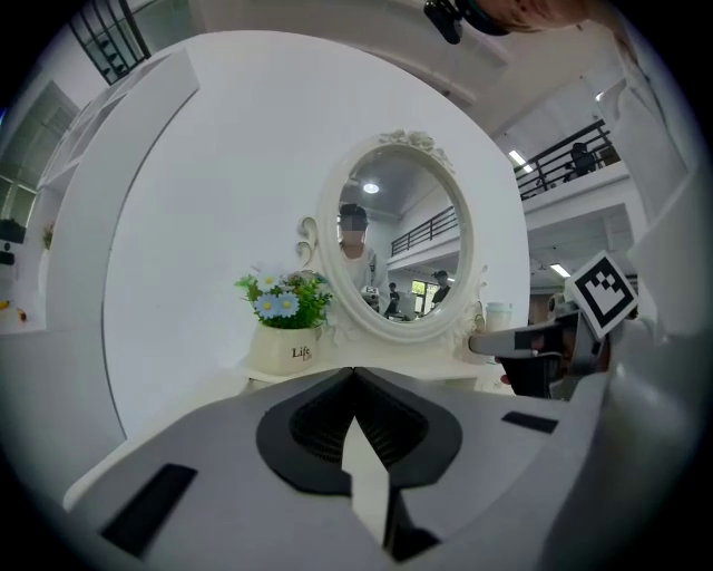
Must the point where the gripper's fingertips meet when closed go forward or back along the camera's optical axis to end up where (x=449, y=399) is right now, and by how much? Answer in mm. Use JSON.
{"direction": "back", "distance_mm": 53}

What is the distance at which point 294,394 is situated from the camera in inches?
2.66

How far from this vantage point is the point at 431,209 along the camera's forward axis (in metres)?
0.504

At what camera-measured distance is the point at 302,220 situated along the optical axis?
382mm

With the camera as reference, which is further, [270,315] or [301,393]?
[270,315]

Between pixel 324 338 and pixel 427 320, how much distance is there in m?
0.287

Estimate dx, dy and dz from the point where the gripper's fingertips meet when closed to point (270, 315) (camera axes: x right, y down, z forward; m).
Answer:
(-0.122, -0.015, 0.102)

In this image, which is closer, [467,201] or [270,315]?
[270,315]

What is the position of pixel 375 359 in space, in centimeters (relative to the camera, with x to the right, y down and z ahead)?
(5.5, 18.9, 41.0)

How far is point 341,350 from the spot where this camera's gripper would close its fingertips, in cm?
30.1

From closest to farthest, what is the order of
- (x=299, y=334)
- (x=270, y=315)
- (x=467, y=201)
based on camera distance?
(x=270, y=315) → (x=299, y=334) → (x=467, y=201)

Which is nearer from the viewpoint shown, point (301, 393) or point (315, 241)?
point (301, 393)

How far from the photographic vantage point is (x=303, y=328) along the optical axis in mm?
281

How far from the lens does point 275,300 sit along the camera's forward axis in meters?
0.219

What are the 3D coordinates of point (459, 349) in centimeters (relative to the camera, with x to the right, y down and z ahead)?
(32.7, 19.8, 45.8)

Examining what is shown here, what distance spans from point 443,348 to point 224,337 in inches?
23.86

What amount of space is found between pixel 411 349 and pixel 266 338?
0.363m

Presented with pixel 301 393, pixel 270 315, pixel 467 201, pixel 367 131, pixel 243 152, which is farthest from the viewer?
pixel 467 201

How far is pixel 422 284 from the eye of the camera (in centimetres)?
47.9

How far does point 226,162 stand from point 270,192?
198 millimetres

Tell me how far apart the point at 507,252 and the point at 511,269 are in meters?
0.079

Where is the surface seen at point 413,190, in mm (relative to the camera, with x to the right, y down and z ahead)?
(193, -315, 491)

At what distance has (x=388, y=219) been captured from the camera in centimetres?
46.5

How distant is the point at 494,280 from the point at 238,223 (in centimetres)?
86.8

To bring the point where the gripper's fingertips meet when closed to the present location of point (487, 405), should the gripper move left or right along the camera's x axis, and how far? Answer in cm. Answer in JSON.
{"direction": "right", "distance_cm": 4.1}

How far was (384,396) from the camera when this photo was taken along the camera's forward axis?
7.2 cm

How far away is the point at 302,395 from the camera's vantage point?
0.067 meters
